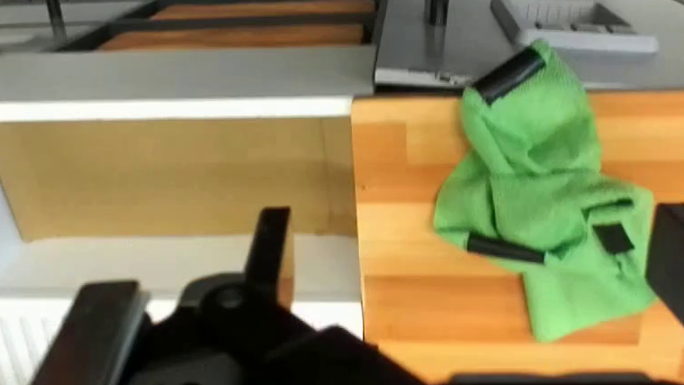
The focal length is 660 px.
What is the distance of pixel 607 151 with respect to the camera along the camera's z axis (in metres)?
0.427

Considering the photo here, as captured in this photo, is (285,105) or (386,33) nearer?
(285,105)

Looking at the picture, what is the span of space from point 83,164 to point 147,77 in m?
0.125

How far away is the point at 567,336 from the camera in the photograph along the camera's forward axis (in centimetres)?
50.0

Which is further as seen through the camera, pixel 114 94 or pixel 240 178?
pixel 240 178

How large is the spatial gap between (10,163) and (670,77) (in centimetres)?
54.2

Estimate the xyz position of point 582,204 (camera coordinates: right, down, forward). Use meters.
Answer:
(0.141, 0.007, 0.384)

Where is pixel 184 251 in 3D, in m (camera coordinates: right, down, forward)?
(-0.142, 0.052, 0.603)

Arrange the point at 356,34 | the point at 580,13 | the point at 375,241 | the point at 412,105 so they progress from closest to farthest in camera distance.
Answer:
the point at 412,105
the point at 375,241
the point at 580,13
the point at 356,34

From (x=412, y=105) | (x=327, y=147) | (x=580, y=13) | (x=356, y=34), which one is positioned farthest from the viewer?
(x=356, y=34)

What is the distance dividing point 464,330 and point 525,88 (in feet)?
0.645

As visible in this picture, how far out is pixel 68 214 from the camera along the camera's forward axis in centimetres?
62.1

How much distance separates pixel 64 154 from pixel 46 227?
8.5cm

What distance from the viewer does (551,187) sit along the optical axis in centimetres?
39.6

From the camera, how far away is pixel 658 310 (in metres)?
0.480

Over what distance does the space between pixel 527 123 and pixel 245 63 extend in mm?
240

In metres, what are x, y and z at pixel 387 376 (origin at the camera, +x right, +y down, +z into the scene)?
(0.006, 0.024, 0.088)

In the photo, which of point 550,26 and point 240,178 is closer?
point 550,26

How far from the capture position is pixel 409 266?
0.488 metres

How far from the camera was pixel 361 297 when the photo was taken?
1.709 ft

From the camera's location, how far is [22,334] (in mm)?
567

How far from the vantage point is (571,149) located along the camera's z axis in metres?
0.407

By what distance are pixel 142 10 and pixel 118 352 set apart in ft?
2.938
